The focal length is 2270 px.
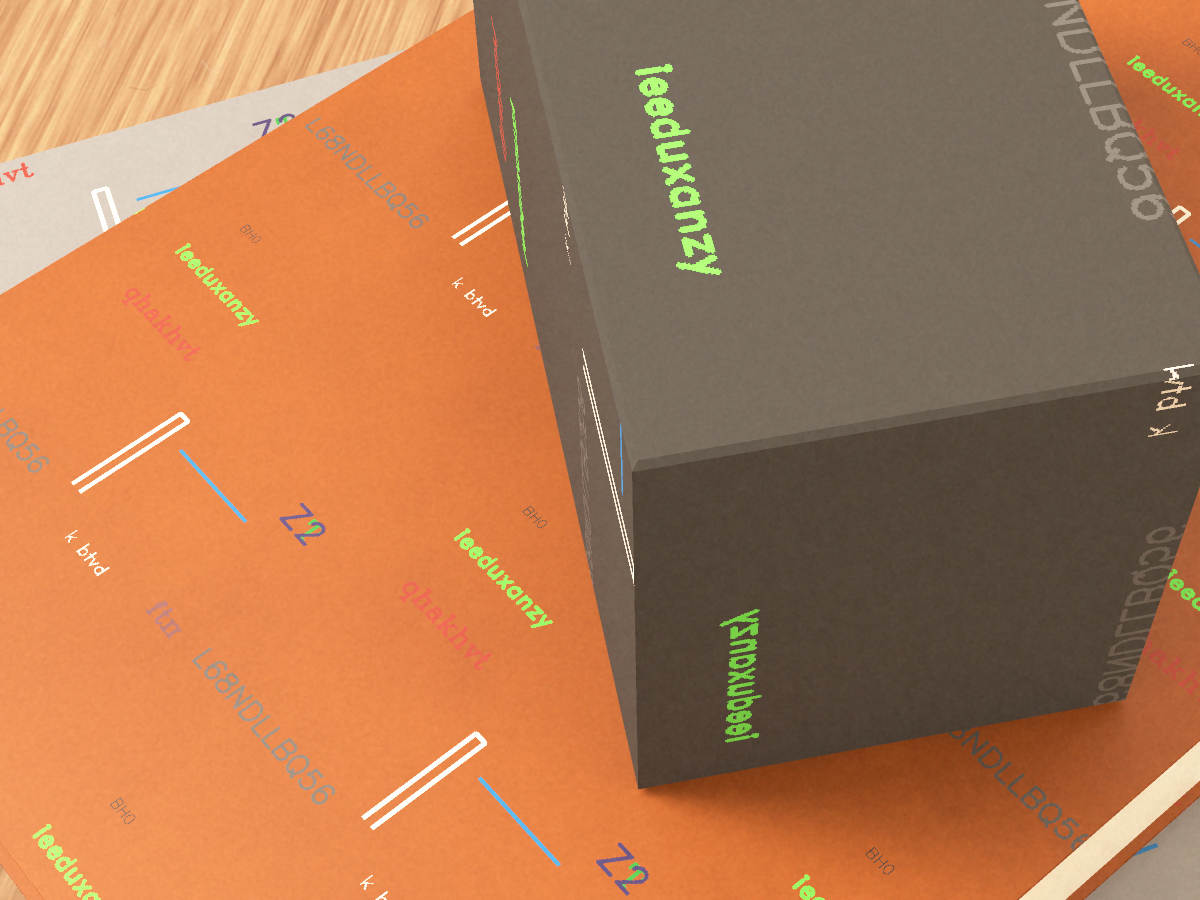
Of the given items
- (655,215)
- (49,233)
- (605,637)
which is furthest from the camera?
(49,233)

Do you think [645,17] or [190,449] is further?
[190,449]

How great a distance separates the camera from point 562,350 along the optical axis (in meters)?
0.296

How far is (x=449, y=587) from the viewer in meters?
0.313

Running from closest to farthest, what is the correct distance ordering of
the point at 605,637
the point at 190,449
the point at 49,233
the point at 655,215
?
the point at 655,215
the point at 605,637
the point at 190,449
the point at 49,233

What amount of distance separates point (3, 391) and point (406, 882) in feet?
0.330

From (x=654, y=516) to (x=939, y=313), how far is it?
0.123 feet

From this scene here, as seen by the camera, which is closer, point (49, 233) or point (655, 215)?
point (655, 215)

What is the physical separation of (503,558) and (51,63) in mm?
188

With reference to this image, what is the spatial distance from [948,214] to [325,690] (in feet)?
0.357

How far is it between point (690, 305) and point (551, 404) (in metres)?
0.087

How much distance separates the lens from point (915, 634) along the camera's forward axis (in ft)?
0.900

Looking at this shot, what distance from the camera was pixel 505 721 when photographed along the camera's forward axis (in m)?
0.301

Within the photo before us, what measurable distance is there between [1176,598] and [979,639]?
1.76 inches

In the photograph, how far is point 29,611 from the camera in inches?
12.30

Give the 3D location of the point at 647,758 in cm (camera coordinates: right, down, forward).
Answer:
(0.6, 3.9, 28.7)

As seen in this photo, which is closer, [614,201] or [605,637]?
[614,201]

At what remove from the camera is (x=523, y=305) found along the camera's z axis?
341mm

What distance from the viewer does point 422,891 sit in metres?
0.288

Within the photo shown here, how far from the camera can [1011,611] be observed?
27.4 cm

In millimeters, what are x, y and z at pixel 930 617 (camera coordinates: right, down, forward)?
(39, 20, 272)

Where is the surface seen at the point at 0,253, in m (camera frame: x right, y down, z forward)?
(-0.102, -0.033, 0.386)

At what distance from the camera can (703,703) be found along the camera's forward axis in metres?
0.278
